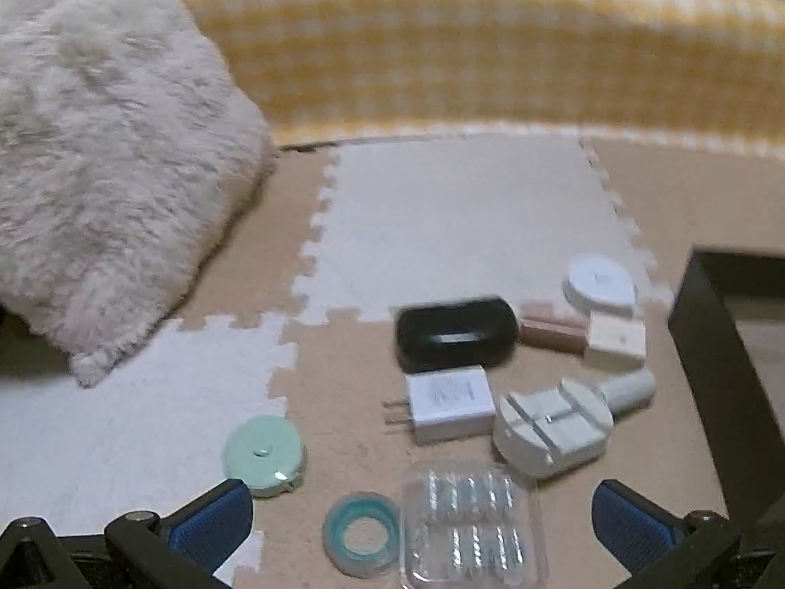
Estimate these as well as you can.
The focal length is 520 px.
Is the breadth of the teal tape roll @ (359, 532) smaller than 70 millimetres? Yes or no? yes
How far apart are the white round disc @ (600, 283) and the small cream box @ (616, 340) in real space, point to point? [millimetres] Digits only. 61
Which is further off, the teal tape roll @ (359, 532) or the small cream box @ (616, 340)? small cream box
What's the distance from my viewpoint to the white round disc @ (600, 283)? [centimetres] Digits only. 35.9
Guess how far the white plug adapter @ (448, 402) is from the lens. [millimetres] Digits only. 289
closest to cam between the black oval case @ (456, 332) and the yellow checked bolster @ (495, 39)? black oval case
